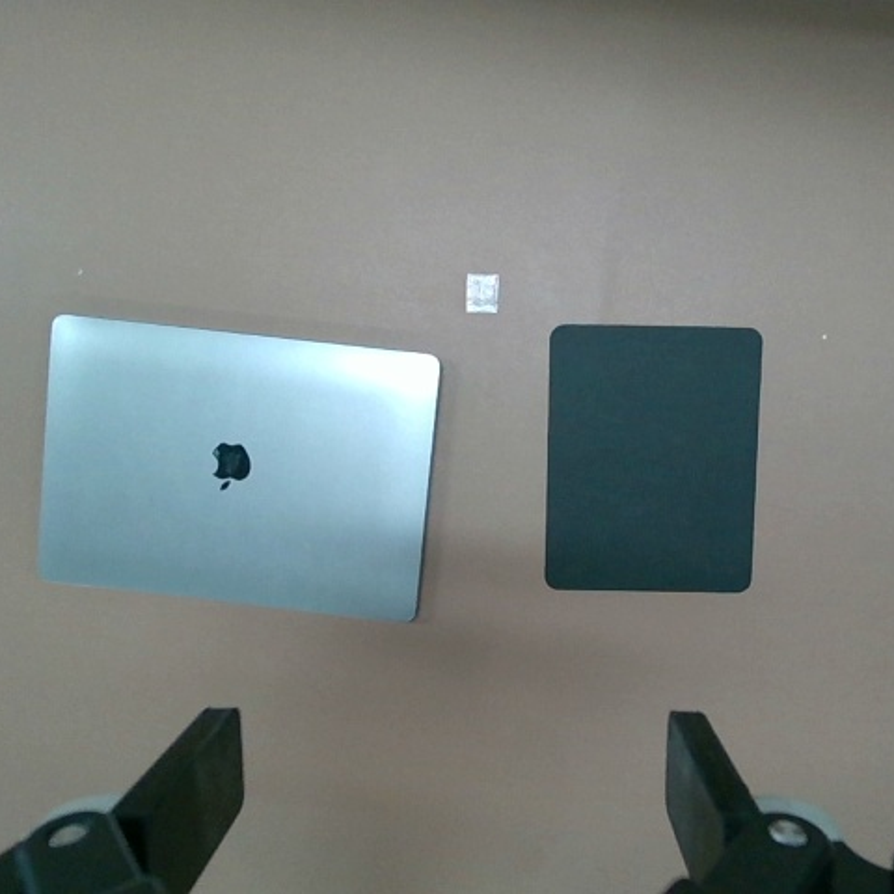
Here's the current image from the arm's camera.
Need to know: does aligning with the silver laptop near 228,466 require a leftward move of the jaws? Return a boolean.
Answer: True
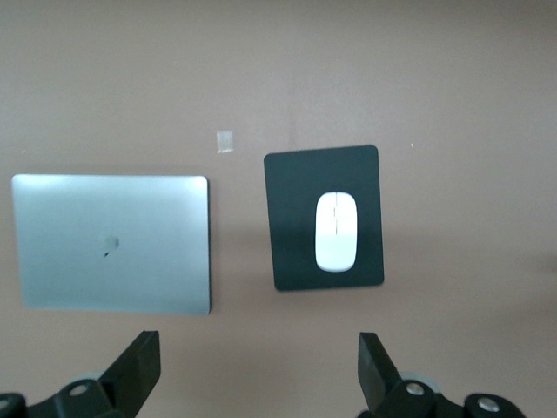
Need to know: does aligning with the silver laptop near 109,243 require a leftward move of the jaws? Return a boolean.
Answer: True
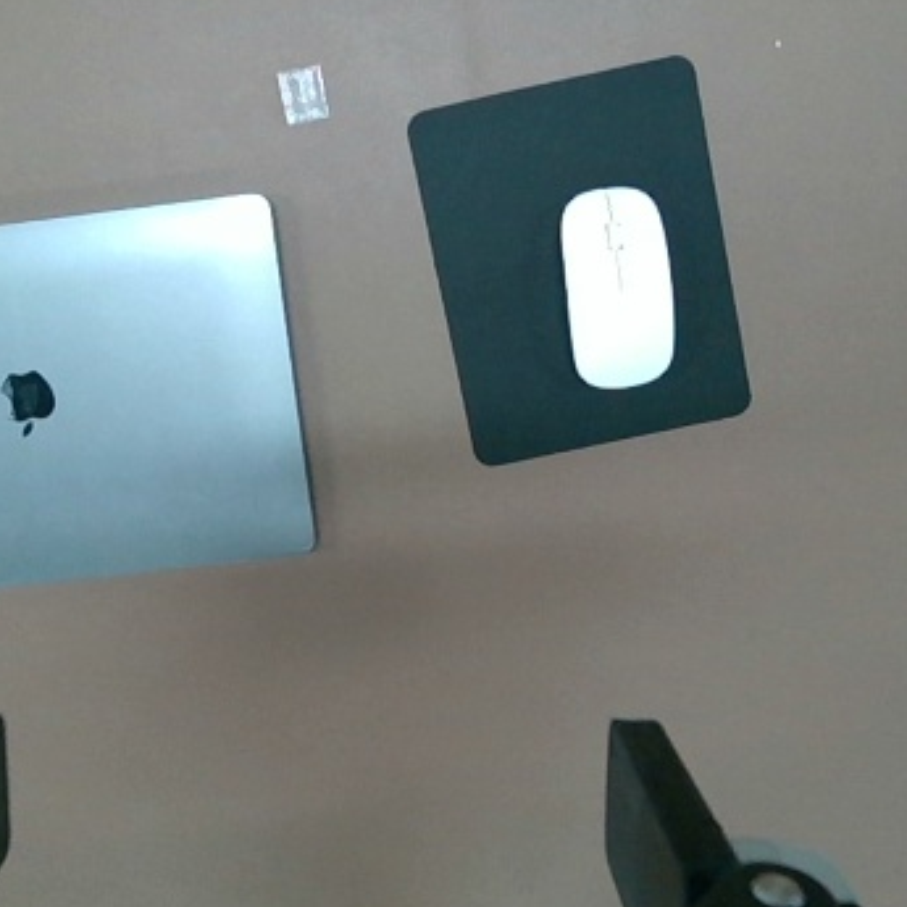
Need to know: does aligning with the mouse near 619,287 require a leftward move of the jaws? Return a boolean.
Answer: False
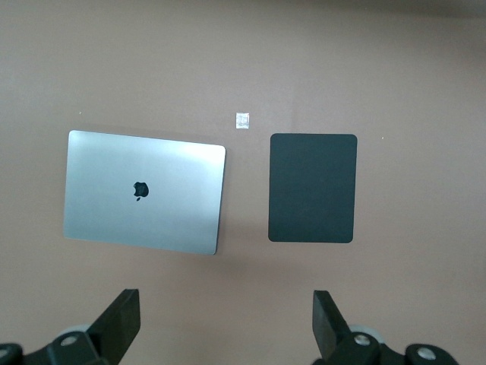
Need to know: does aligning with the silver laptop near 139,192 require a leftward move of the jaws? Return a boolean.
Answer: True
